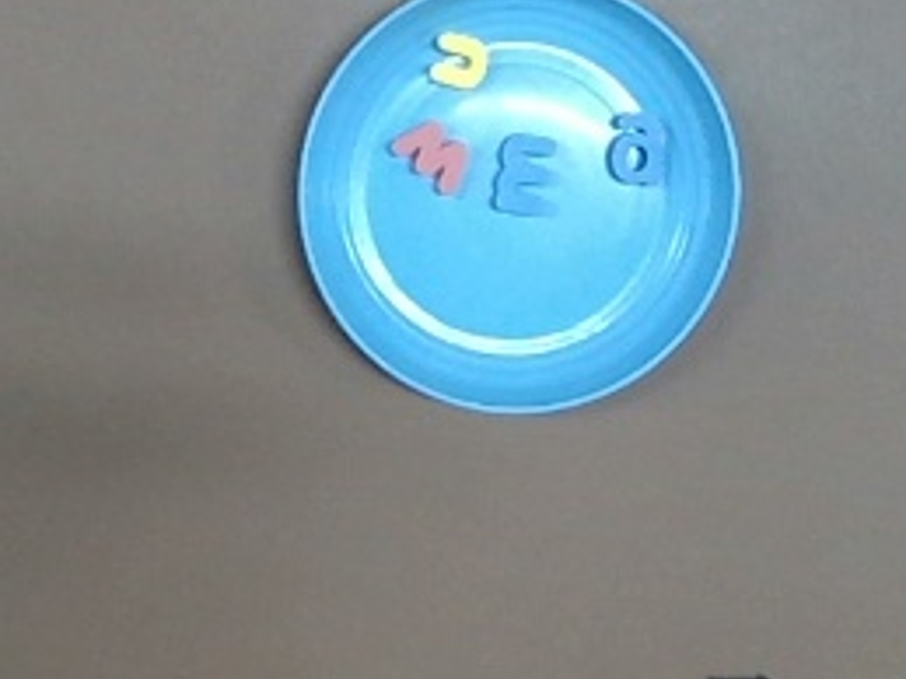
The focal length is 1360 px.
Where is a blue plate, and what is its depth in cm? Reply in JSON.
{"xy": [519, 169], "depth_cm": 62.0}
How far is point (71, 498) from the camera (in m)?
0.634
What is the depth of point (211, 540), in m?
0.637
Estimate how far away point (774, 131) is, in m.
0.627
